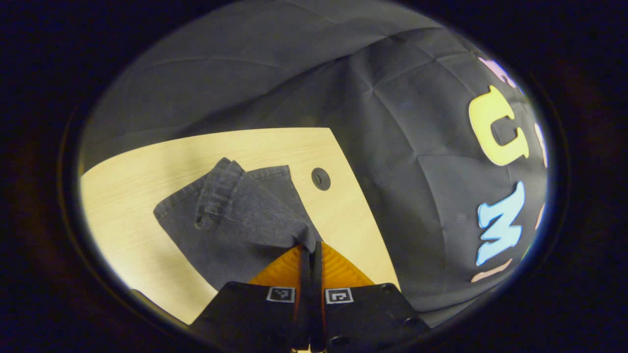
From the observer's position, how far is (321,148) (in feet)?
1.46

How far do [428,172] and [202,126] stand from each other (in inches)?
49.72

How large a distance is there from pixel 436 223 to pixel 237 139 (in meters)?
0.79

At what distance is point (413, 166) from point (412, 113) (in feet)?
0.89

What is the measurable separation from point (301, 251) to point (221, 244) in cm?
13.0

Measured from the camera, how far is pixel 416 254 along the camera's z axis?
564mm

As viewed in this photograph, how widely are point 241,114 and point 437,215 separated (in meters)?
1.30

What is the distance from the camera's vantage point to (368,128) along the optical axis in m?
0.68

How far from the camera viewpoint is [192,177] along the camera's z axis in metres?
0.19

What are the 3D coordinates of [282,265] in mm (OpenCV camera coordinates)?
(-21, 65, 88)

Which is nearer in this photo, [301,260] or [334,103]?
[301,260]

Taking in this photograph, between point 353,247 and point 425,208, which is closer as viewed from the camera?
point 353,247

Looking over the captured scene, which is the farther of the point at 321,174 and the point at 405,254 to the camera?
the point at 405,254

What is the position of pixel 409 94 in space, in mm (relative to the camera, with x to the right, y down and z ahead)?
(438, -444, 524)

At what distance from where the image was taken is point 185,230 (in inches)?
5.67

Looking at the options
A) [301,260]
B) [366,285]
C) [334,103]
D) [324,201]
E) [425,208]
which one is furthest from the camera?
[334,103]

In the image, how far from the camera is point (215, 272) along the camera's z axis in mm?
141

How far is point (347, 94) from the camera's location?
0.72 meters

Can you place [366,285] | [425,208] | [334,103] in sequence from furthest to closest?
[334,103] → [425,208] → [366,285]

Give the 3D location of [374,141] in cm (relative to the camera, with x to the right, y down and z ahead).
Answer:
(27.8, -20.1, 67.5)

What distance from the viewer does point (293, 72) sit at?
0.72 meters

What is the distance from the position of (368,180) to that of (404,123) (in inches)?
13.79

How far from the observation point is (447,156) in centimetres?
47.0
